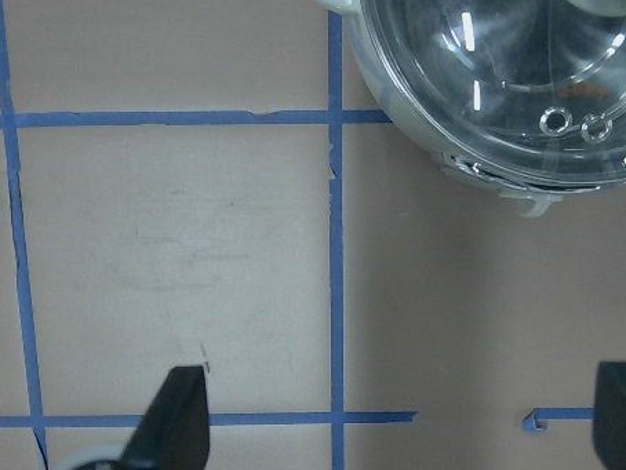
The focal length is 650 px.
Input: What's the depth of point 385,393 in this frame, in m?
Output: 0.505 metres
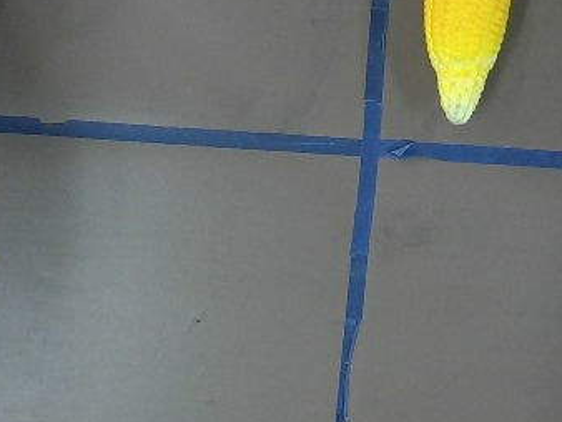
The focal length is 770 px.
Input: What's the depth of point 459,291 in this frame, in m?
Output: 0.448 metres
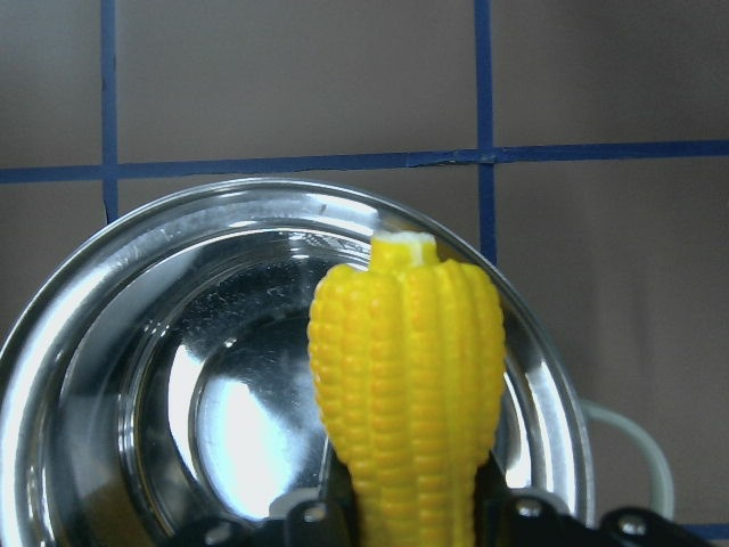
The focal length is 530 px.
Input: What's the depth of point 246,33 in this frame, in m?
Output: 0.337 metres
